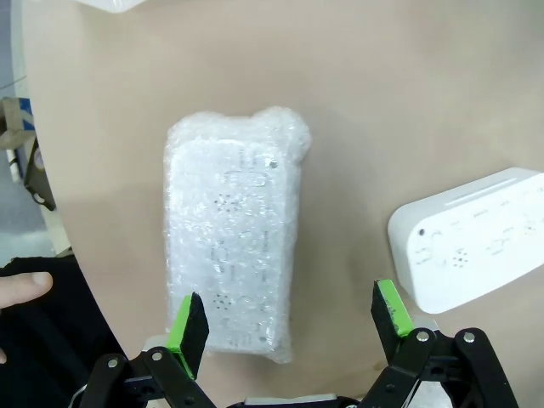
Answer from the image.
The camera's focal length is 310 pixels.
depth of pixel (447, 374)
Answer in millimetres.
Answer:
83 millimetres.
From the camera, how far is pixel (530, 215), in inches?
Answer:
6.2 inches.
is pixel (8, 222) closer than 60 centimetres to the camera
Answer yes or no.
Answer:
No.
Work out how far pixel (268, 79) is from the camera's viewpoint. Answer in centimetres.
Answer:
21.0 centimetres.
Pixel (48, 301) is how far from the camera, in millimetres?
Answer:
323 millimetres.
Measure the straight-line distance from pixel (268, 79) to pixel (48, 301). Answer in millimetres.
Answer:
389 millimetres.
